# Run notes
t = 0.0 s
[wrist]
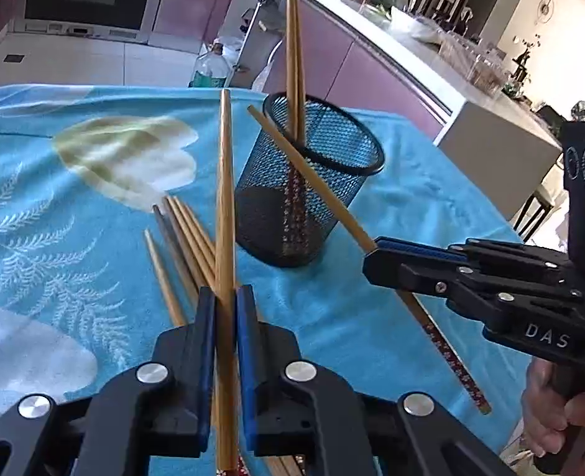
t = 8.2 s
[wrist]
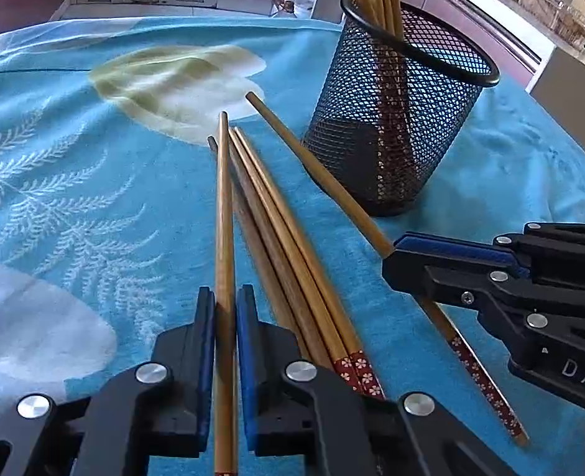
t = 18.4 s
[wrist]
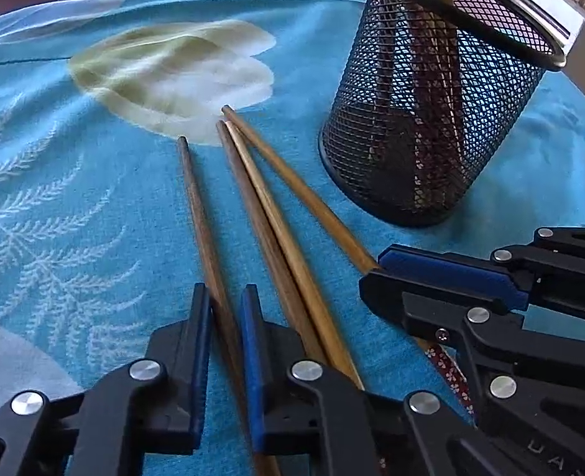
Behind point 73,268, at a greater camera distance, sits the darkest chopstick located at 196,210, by 26 mm.
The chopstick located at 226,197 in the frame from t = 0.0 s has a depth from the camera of 157 mm.
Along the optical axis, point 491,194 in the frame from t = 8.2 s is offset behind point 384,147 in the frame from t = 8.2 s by 82 mm.
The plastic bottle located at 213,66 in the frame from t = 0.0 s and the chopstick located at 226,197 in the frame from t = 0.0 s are 1722 mm apart.
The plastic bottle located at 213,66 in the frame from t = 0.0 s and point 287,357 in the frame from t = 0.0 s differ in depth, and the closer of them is point 287,357 in the frame from t = 0.0 s.
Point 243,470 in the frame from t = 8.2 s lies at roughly 119 mm from the camera.
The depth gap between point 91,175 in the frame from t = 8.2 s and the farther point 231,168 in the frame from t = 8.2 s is 28 mm.
